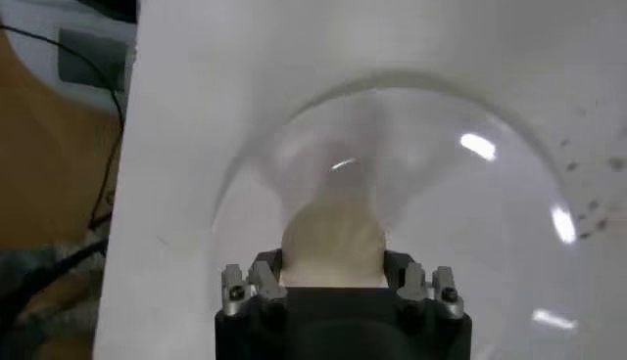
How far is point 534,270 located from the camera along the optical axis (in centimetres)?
28.6

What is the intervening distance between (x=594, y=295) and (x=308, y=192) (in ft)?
0.95

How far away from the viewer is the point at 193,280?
294mm

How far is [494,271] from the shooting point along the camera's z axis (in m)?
0.29

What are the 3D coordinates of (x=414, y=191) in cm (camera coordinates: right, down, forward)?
(8.7, 0.9, 28.6)

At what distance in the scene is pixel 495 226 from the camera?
28.7cm

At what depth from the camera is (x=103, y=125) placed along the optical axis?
97.6cm

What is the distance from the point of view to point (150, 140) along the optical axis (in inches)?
11.29

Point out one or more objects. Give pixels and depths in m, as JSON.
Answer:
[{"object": "plate", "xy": [489, 197], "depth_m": 0.283}]

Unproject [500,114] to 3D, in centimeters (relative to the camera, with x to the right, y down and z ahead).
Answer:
(16.6, -6.0, 28.9)

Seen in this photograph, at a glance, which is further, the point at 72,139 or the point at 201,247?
the point at 72,139

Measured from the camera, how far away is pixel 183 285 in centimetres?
29.4

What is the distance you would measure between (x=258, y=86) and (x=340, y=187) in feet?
0.38

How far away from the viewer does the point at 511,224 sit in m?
0.28

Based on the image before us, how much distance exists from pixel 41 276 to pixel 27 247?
613 millimetres

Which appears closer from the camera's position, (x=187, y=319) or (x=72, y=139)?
(x=187, y=319)

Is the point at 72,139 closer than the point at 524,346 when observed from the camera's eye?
No

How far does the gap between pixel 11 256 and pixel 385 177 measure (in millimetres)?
1290
